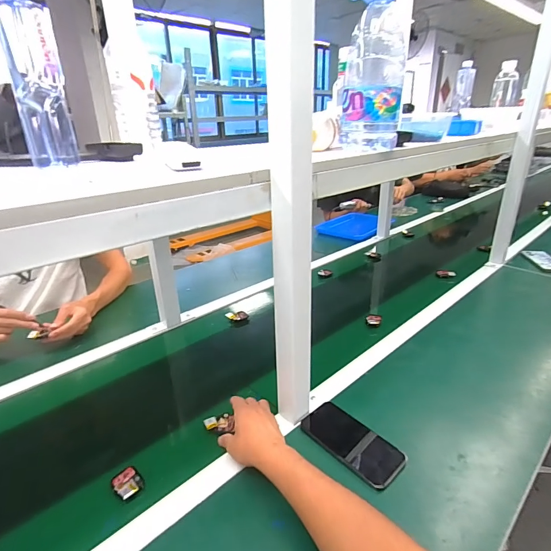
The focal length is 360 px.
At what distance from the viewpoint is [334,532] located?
37.8 centimetres

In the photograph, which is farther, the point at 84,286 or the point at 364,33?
the point at 84,286

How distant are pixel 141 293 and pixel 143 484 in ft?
2.25

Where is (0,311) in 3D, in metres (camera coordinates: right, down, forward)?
(-0.578, 0.077, 0.759)

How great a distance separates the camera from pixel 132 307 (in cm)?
105.3

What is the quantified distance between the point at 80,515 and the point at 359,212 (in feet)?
4.91

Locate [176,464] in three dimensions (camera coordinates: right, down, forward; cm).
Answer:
(-15.0, 28.5, 54.5)

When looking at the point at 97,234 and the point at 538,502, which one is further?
the point at 538,502

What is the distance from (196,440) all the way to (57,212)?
1.354ft

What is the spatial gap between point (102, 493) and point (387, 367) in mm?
533

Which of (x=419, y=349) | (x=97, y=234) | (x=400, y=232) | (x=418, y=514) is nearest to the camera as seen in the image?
(x=97, y=234)

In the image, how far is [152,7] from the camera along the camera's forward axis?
6.752ft

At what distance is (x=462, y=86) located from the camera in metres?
1.25

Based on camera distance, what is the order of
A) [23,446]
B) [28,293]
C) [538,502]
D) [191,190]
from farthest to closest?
[538,502]
[28,293]
[23,446]
[191,190]

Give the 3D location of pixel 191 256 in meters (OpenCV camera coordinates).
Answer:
(-0.651, -0.145, 2.809)

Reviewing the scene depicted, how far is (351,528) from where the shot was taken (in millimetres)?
372

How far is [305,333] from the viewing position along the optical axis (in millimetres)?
552

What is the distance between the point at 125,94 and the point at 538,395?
856 mm

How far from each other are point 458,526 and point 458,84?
4.367 ft

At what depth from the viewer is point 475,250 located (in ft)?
4.21

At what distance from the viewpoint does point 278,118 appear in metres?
0.43

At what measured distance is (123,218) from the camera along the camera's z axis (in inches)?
14.00

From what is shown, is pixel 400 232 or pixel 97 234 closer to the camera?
pixel 97 234
